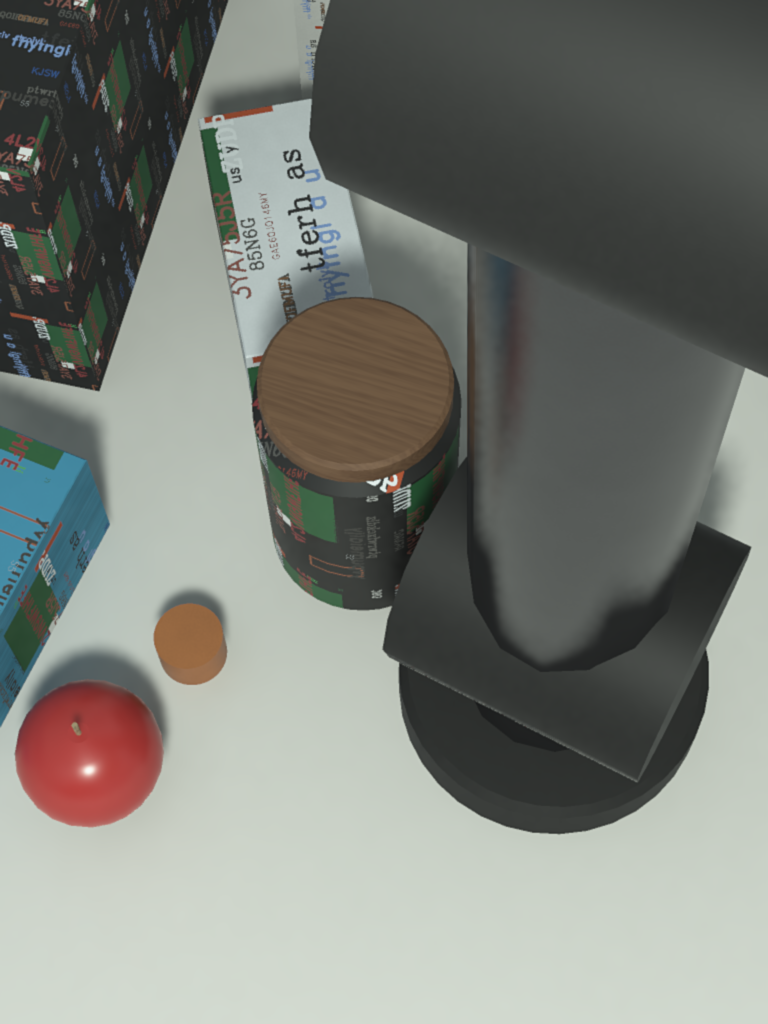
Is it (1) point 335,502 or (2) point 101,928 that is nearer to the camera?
(1) point 335,502

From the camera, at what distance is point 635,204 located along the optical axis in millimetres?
375

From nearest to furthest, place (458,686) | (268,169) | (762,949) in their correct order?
(458,686) < (762,949) < (268,169)

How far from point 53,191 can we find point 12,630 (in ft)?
0.64

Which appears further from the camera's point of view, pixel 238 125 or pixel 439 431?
pixel 238 125

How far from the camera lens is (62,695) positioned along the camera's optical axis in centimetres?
80.9

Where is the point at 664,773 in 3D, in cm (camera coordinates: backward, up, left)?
(-81.4, -11.4, -12.3)

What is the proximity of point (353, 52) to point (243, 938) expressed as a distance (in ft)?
1.71

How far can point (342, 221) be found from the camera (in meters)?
0.89

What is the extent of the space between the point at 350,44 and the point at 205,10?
631 millimetres

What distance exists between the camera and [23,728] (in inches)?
31.89

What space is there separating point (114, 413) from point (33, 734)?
19.2 centimetres

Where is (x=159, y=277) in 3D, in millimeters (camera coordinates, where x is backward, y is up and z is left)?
(-959, 121, 116)

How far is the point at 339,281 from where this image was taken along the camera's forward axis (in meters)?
0.87

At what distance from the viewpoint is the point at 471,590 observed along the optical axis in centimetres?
72.2

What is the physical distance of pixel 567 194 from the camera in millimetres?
382

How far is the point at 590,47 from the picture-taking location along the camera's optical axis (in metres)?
0.36

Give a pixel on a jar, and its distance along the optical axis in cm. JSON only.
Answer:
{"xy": [354, 444], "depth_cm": 74.7}
